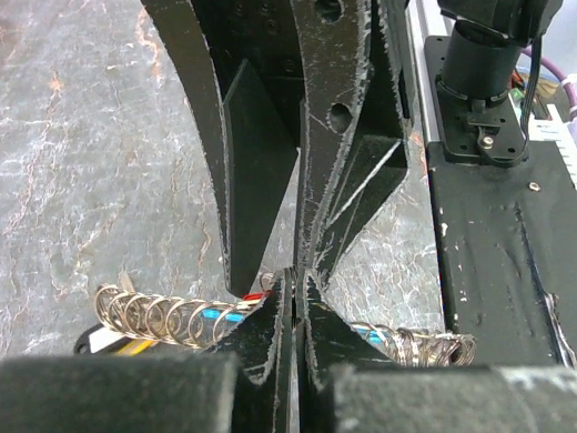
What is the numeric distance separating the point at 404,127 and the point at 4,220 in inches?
12.21

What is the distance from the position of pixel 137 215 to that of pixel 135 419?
0.320m

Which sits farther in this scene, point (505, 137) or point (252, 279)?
point (505, 137)

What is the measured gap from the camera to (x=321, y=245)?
0.158m

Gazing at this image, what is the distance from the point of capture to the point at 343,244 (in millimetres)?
178

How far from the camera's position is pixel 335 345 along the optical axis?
85 mm

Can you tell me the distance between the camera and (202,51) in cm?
14.7

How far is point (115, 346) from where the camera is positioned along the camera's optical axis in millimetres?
263

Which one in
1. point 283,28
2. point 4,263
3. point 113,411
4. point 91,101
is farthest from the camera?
point 91,101

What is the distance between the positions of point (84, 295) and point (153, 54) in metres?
0.301

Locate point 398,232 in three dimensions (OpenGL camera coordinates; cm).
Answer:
(8.1, -1.2, -31.8)

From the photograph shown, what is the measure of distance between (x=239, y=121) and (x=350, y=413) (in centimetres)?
14.3

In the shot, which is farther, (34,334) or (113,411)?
(34,334)

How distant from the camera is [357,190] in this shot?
0.169m

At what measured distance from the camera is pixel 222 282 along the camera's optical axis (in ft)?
0.963

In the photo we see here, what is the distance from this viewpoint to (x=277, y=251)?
1.013 feet

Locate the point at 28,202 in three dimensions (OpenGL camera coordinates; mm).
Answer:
(-203, 11, -344)

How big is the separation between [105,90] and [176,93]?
0.073 meters

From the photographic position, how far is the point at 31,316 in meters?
0.280

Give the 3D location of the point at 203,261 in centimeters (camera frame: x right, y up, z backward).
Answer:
(-5.9, -3.1, -30.5)

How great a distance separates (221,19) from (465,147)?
276mm

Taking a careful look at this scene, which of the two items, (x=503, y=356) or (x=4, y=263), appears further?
(x=4, y=263)

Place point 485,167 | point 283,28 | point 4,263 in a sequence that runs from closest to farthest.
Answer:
point 283,28 → point 4,263 → point 485,167
